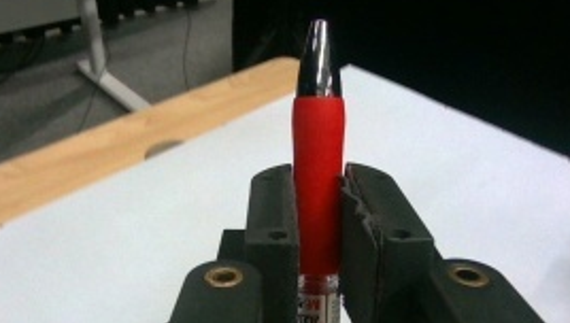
which is deeper the point at x=52, y=196 or the point at x=505, y=300 The point at x=52, y=196 is the farther one.
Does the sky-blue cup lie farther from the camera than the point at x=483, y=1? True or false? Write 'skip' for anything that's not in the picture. skip
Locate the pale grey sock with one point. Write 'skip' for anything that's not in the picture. skip
what is distance of the point at x=269, y=260 to the camera Approximately 73 mm.
